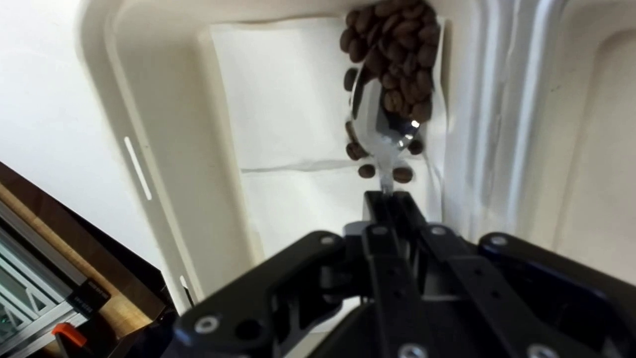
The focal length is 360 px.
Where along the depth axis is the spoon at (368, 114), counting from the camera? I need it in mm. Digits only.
163
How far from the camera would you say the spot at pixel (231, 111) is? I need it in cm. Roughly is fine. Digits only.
20
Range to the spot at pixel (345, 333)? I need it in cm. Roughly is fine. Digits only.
8
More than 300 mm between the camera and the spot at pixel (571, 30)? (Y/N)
N
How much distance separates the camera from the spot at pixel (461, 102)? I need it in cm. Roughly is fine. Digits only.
15
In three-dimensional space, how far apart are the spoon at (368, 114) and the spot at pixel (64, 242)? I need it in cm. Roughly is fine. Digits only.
46
